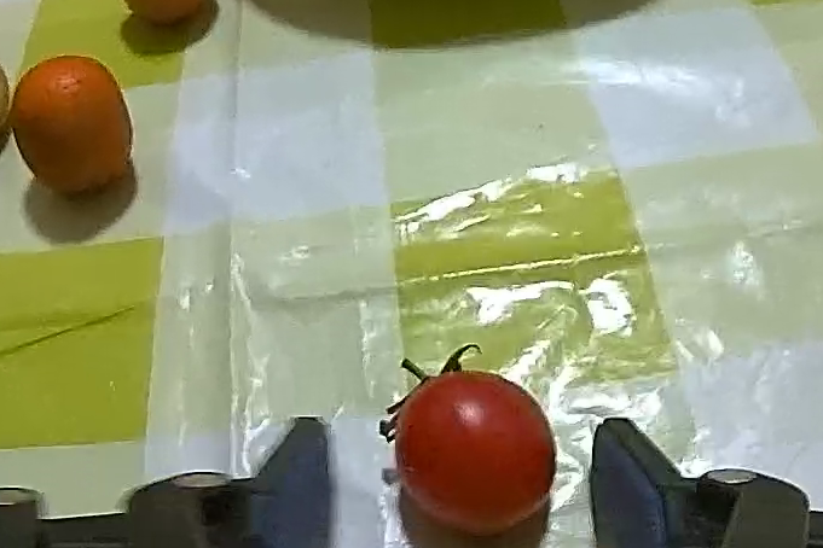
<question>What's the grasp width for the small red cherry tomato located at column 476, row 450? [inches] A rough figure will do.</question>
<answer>Just about 1 inch.</answer>
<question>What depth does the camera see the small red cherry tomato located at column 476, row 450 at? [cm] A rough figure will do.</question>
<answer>About 15 centimetres.</answer>
